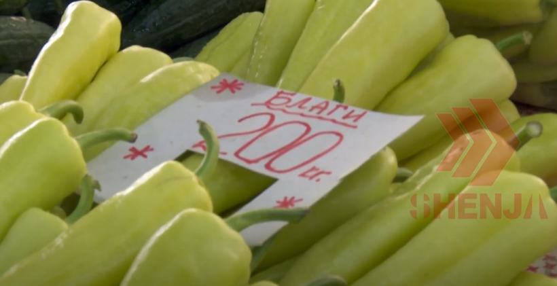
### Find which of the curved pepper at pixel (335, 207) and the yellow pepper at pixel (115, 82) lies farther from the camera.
yellow pepper

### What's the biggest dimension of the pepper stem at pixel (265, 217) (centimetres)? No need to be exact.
4

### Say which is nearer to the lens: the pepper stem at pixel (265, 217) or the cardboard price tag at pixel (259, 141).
pepper stem

